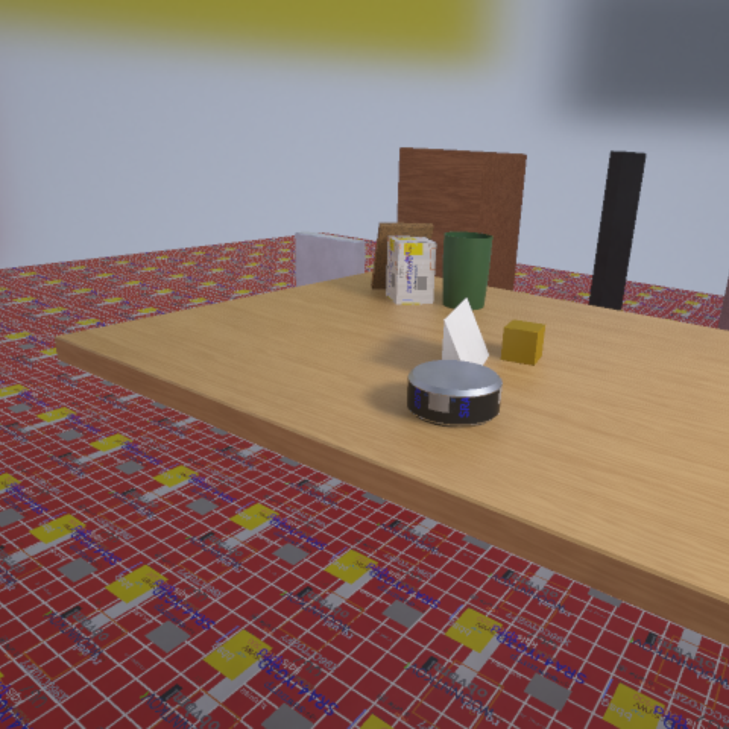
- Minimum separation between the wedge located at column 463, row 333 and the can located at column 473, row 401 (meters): 0.025 m
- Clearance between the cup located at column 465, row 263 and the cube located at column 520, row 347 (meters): 0.188 m
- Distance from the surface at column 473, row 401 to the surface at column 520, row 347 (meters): 0.193 m
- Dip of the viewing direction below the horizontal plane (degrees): 20°
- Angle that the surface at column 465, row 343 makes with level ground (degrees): 64°
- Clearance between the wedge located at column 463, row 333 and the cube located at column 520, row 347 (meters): 0.015 m
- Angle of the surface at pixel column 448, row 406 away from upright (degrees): 0°
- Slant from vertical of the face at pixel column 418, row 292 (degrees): 0°
